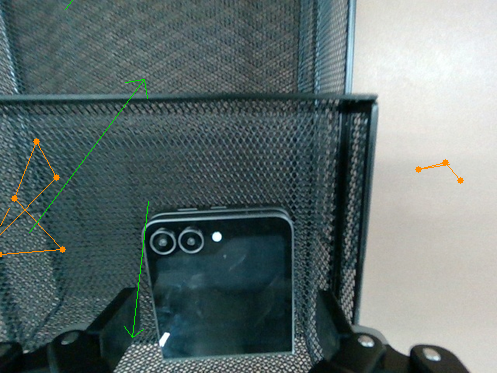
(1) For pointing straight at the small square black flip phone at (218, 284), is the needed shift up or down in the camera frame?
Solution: Up
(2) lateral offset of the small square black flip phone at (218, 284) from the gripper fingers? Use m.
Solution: Left by 0.005 metres
